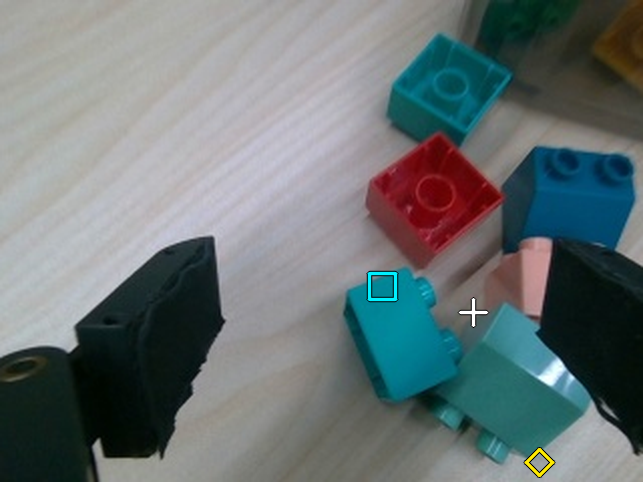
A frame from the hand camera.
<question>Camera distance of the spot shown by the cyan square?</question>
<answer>It's roughly 0.121 m from the lens.</answer>
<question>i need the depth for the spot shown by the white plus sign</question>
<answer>0.148 m or so.</answer>
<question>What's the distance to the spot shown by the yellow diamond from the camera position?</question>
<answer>The depth is 0.132 m.</answer>
